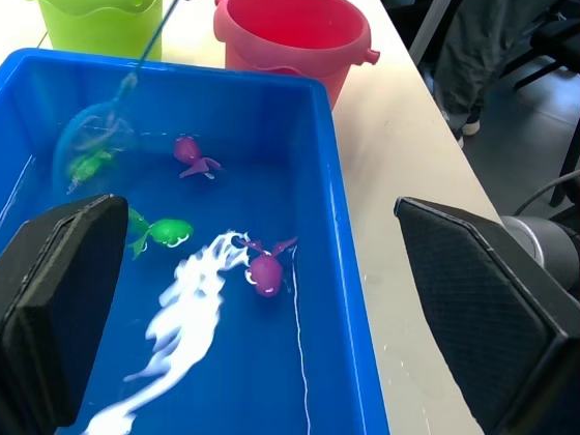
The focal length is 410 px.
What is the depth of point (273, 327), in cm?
19.4
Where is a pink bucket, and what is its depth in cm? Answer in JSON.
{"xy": [283, 28], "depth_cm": 33.0}
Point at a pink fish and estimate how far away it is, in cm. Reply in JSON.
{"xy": [185, 150], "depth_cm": 25.3}
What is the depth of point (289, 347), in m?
0.189
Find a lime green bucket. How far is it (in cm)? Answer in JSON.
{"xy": [119, 4], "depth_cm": 27.1}
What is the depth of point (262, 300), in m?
0.203
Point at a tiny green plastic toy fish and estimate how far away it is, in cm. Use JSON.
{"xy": [167, 232], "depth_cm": 20.3}
